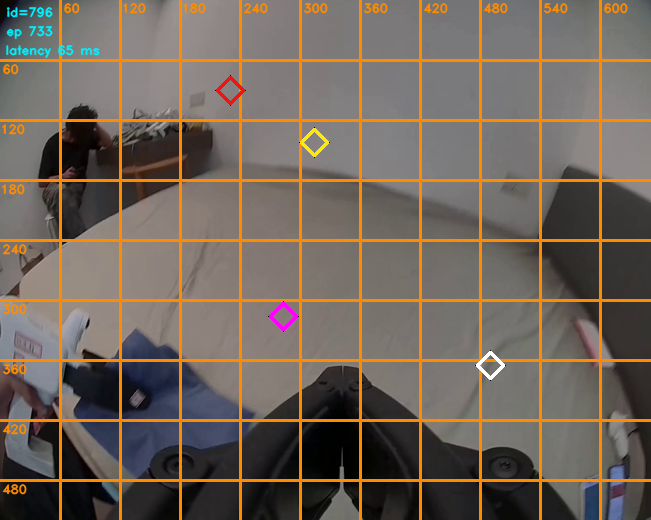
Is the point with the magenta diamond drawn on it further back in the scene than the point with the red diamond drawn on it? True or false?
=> False
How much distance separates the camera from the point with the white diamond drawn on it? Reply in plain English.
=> Depth: 0.368 m.
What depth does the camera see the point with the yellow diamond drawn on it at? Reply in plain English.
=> I'd estimate 1.288 m.
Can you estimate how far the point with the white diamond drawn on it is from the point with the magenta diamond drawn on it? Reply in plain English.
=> Straight line: 0.434 m.
